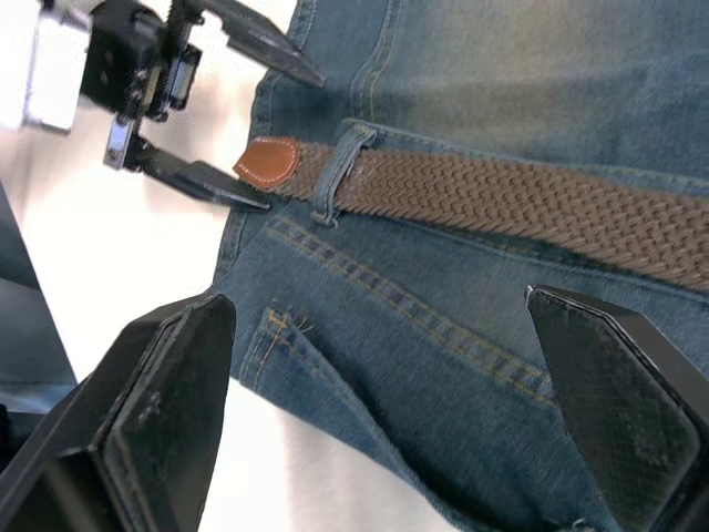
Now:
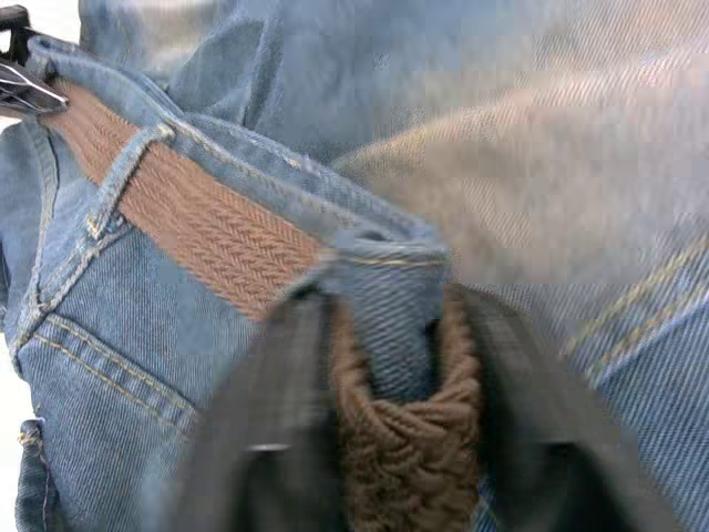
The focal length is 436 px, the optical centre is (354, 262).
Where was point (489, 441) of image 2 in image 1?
on the gripper
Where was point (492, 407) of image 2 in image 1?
on the gripper
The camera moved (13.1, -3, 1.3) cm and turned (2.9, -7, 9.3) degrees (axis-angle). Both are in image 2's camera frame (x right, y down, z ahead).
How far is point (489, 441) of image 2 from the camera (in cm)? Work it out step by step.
Same point in image 1: it moves with the camera, so can't triangulate
Estimated depth ≈ 6.4 cm
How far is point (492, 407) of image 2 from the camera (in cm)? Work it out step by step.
Same point in image 1: it moves with the camera, so can't triangulate
Estimated depth ≈ 6.3 cm
